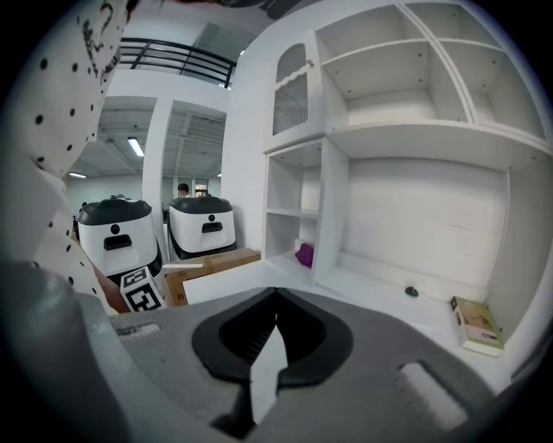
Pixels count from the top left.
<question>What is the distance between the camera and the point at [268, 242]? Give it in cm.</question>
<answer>~60.1 centimeters</answer>
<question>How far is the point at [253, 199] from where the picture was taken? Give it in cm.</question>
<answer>~104.9 centimeters</answer>
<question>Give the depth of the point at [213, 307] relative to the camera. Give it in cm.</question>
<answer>~6.6 centimeters</answer>
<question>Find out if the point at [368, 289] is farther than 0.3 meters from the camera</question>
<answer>yes</answer>
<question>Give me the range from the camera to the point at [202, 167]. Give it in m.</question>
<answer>~4.557 meters</answer>
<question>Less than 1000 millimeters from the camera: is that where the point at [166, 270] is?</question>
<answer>yes</answer>
